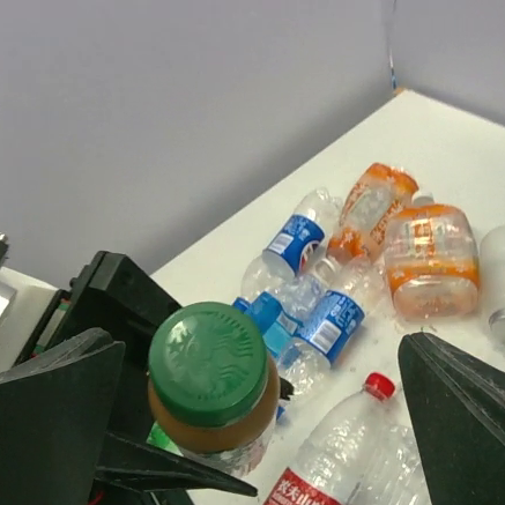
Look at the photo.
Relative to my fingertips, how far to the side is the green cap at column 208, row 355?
16 mm left.

